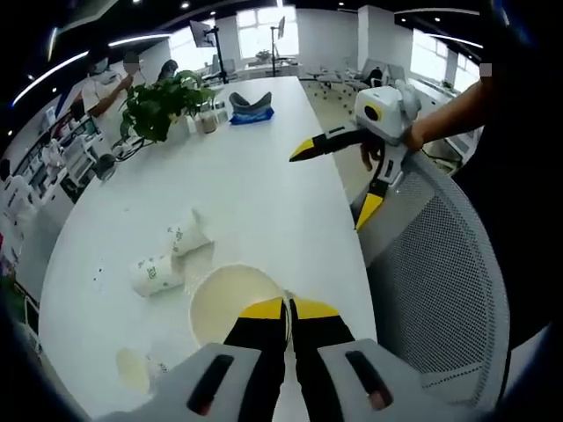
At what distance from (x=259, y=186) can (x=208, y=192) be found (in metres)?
0.124

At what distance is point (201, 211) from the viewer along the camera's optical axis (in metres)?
0.386

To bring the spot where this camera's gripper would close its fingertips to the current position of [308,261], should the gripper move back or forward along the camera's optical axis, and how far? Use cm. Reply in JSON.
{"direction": "forward", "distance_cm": 17.6}

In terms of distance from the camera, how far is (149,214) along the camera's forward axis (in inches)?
15.45

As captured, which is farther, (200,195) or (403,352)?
(200,195)

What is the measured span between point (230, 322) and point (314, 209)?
0.284m

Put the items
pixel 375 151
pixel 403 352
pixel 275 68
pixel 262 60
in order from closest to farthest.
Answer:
pixel 403 352, pixel 375 151, pixel 275 68, pixel 262 60

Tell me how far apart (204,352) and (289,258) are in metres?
0.257

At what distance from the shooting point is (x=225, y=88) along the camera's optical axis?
1.295 metres

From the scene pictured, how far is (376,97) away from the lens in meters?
0.181

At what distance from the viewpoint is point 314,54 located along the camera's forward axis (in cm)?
329.7

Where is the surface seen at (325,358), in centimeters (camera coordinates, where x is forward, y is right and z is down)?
(5.3, 1.5, 5.4)

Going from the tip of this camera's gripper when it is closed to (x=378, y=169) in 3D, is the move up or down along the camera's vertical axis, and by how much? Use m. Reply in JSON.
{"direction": "up", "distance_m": 0.108}

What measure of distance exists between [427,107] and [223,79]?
101.59 inches

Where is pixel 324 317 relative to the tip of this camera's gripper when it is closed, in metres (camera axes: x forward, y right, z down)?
(-0.039, 0.023, 0.005)

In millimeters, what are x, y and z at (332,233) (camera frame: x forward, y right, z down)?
(332, 84, 40)

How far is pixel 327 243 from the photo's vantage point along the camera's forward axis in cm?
31.9

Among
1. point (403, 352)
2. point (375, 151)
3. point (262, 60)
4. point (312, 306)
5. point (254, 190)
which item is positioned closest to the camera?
point (312, 306)

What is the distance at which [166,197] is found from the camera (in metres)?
0.429

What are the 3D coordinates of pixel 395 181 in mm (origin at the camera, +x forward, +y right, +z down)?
(211, 141, -39)

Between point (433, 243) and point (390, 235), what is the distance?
0.288 ft

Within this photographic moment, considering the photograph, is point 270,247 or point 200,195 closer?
point 270,247

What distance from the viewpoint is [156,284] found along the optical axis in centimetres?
22.8

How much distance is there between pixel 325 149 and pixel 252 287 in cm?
23.4

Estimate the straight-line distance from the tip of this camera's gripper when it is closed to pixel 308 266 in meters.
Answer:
0.179

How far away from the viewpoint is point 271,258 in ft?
1.013

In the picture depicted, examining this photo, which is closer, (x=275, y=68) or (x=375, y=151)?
(x=375, y=151)
